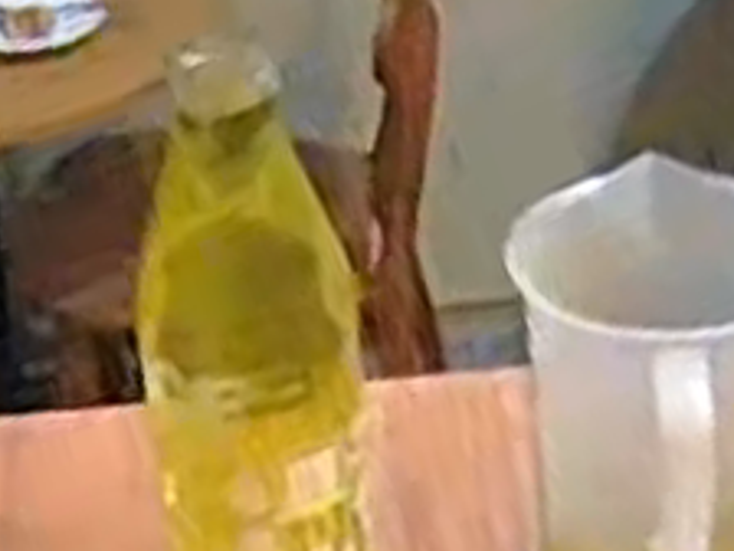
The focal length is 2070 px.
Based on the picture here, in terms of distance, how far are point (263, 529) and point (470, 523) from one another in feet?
0.49

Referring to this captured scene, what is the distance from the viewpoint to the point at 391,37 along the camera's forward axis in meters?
2.15

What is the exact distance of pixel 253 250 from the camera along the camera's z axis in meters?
0.75

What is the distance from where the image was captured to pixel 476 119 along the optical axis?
9.251 ft

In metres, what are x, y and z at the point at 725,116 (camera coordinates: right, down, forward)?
(0.419, -0.185, 2.439)

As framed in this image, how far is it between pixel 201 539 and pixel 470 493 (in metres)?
0.17

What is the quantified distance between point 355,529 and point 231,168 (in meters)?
0.16

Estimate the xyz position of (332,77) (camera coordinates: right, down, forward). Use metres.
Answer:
(-0.046, -0.265, 2.778)

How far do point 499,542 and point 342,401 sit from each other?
161mm

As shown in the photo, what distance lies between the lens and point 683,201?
83.9 centimetres

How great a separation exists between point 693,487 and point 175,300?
0.20m

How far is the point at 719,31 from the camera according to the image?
243.0cm

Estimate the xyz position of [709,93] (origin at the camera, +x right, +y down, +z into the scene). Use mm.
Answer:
(402, -213, 2453)

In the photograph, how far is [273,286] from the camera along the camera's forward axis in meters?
0.75

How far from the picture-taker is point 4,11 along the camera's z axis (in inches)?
78.92

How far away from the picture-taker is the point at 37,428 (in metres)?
1.01

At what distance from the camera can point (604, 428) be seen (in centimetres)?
80.7
